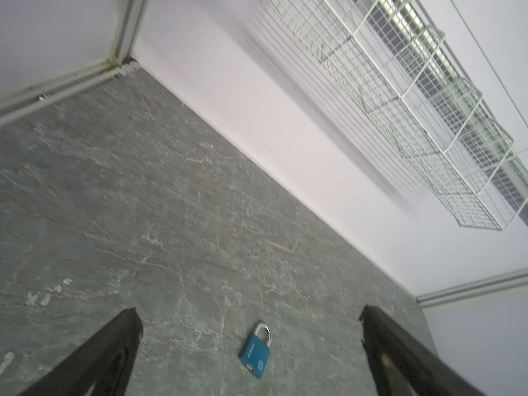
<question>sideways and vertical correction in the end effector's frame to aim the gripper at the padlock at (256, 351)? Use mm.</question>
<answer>right 16, down 233</answer>
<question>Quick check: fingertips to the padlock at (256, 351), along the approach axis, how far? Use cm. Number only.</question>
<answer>12.5</answer>
